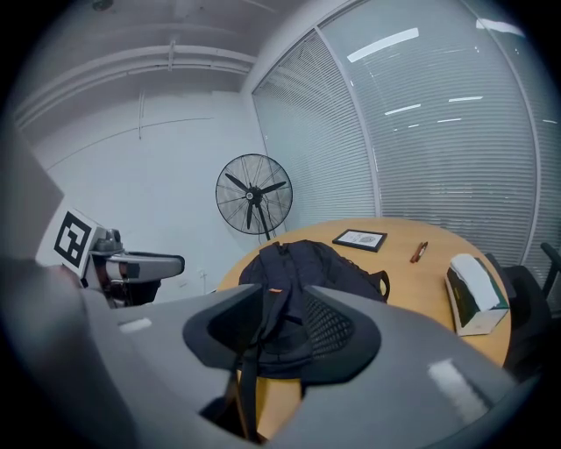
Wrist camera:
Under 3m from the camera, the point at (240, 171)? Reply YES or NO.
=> YES
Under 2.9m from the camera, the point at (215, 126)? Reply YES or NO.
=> YES
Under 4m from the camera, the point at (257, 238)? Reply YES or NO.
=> YES
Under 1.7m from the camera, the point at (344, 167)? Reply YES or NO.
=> YES
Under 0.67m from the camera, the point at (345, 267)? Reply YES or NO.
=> YES
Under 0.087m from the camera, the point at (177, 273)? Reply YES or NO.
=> NO
